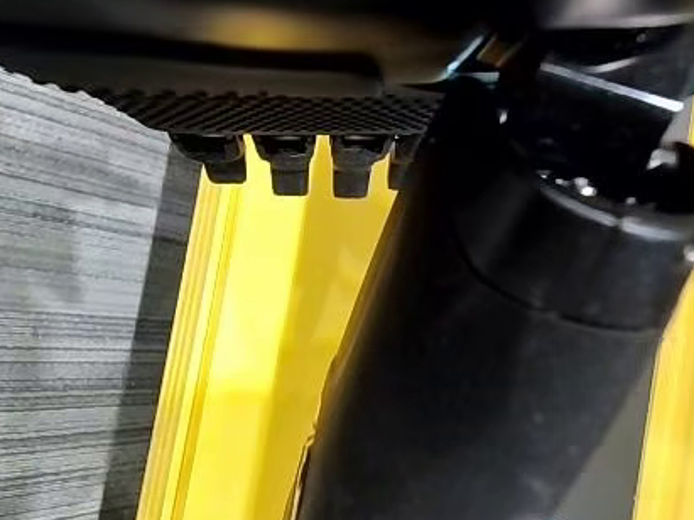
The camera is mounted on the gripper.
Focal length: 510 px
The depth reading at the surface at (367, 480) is 2.9 inches.
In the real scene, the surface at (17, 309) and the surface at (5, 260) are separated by 2.1 inches, point to point.
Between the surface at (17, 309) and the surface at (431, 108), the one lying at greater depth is the surface at (17, 309).
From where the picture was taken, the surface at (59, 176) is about 21.0 inches away.
